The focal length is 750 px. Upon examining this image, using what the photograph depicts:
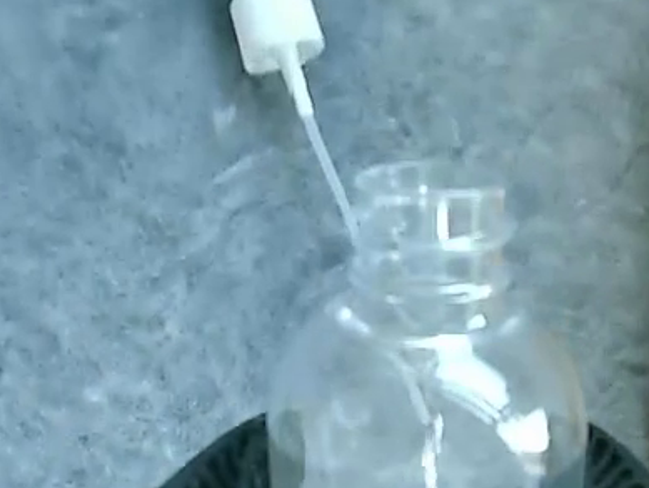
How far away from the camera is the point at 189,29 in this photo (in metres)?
0.230

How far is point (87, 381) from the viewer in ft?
0.730

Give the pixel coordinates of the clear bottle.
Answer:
(422, 376)

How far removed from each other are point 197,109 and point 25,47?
1.95 inches

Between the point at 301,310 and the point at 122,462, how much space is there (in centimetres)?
6.8

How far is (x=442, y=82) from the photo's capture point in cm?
23.4

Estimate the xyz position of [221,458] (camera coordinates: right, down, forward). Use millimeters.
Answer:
(-15, 32, 112)

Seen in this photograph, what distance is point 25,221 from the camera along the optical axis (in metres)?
0.224

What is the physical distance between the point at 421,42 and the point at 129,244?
0.350 ft

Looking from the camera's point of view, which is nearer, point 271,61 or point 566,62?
point 271,61

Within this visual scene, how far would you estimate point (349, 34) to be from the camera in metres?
0.233

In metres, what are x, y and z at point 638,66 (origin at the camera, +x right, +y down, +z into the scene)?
(0.101, -0.057, 0.239)

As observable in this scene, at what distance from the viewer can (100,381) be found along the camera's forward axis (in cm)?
22.3

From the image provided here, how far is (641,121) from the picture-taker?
0.780 feet

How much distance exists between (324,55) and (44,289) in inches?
4.19

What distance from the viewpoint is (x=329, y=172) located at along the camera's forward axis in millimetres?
230
